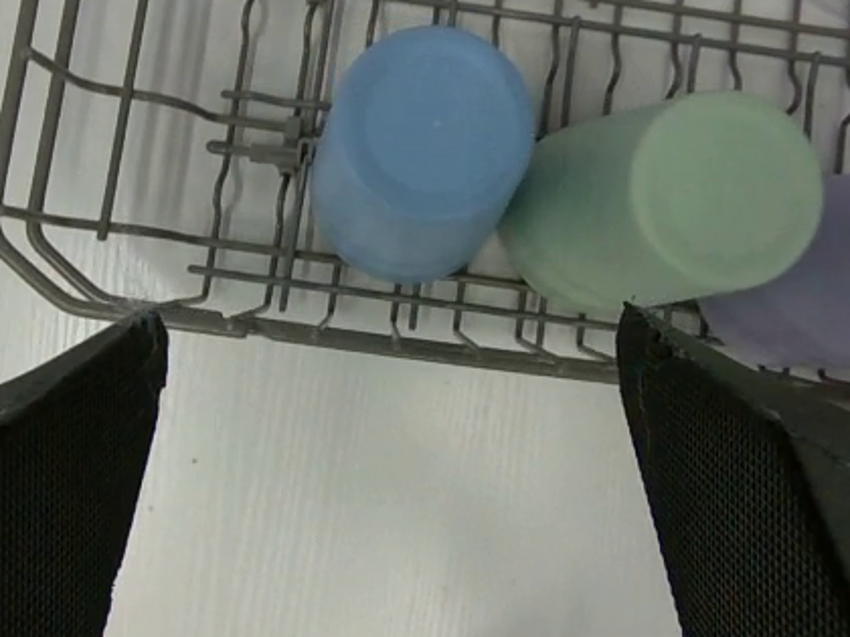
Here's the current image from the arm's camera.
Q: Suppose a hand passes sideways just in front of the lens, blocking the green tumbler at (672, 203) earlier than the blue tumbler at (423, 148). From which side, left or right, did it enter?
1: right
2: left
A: 1: right
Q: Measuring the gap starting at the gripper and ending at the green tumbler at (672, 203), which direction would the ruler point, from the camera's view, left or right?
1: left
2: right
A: 2: right
